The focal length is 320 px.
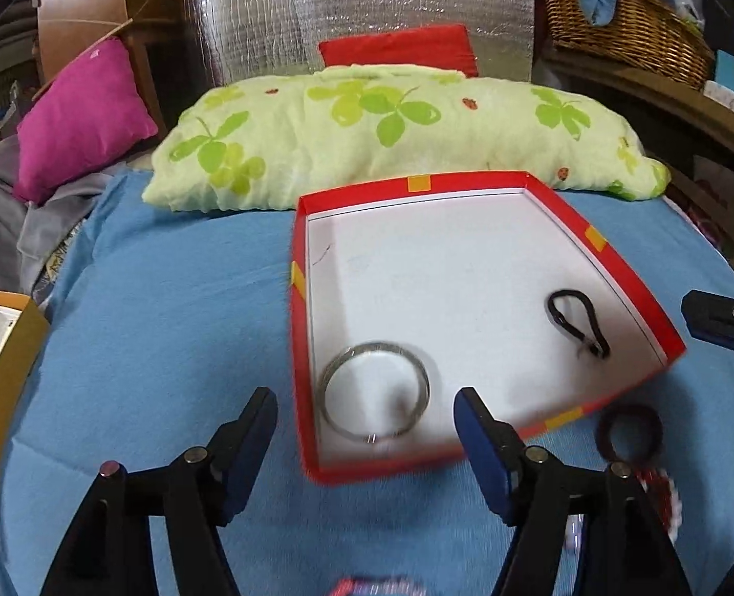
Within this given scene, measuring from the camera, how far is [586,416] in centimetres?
14.7

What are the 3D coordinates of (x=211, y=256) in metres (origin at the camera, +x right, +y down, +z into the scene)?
(-0.161, -0.044, 0.297)

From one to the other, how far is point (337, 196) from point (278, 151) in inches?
3.37

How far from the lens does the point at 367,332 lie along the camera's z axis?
207mm

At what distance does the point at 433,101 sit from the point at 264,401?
34.4 cm

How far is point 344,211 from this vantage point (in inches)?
12.44

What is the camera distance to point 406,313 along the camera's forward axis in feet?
0.705

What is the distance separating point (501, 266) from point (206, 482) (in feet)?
0.797

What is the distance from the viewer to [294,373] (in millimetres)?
157

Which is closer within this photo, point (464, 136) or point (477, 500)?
point (477, 500)

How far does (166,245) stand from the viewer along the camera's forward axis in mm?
330

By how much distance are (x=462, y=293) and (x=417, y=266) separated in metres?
0.044

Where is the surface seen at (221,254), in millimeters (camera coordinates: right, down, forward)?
(-149, -47, 298)

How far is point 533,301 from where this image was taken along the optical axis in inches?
8.31

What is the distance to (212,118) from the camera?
31.9cm

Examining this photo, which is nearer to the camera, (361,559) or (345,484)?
(361,559)

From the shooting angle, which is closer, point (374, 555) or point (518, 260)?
point (374, 555)
